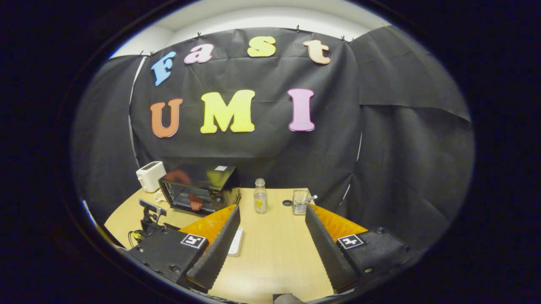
**Question:** Less than 0.96 m from the camera: is that where pixel (297, 238) is?
**Answer:** Yes.

**Question:** Find the depth of pixel (379, 198). Use m.
**Answer:** 0.554

**Question:** Work out how far pixel (381, 192) is from the camera's viewpoint. Use m.
**Answer:** 0.550

**Question:** Can you tell if pixel (301, 120) is more than 1 m away from the camera?
**Answer:** No.

**Question:** Please tell me the depth of pixel (211, 98) as seen from the camera. Use m.
**Answer:** 0.714

**Question:** What is the distance between the camera and pixel (261, 191) (m)?
**Answer:** 0.540

**Question:** Give me the depth of pixel (356, 159). Use m.
**Answer:** 0.813

